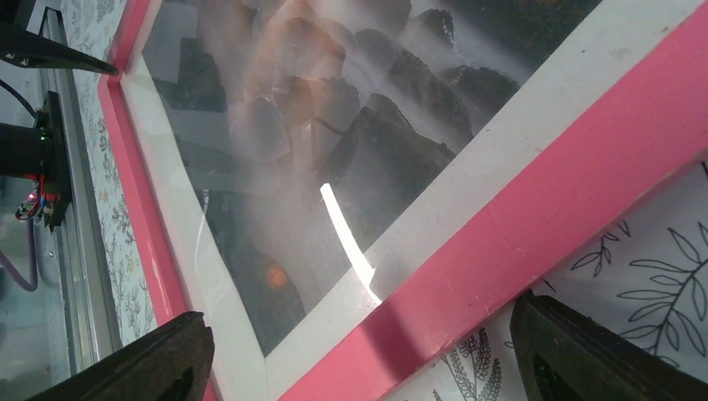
Out of the surface at (573,68) and the surface at (423,70), closest to the camera is the surface at (573,68).
From the viewpoint of this photo, the surface at (91,220) is 35.6 centimeters away.
Of the surface at (686,148) and the surface at (118,49), the one farther from the camera is the surface at (118,49).
Judging by eye, the surface at (33,285) is 45.9 centimeters from the camera.
In the real scene, the surface at (91,220) and the surface at (686,148) are separated by 43.7 centimeters, point to point.
In this image, the depth of the surface at (560,123) is roughly 9.4 centimeters.
